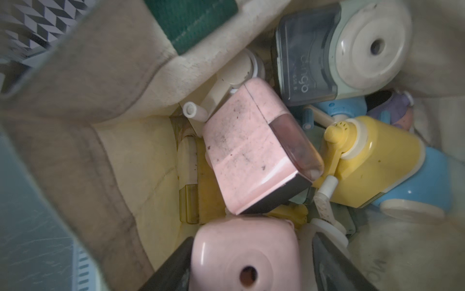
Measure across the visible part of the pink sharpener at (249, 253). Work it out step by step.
Actual span ≈ 5.3 cm
Edges: (191, 253), (298, 253)
Apparent span = 298 − 191 = 107 px
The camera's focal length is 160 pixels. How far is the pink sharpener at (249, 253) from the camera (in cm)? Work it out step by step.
Distance from the camera = focal length × actual span / apparent span = 160 × 5.3 / 107 = 7.9 cm
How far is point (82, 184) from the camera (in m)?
0.072
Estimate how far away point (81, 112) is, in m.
0.071
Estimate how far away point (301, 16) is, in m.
0.118
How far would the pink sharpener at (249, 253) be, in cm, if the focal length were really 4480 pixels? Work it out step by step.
Distance from the camera = focal length × actual span / apparent span = 4480 × 5.3 / 107 = 221.9 cm
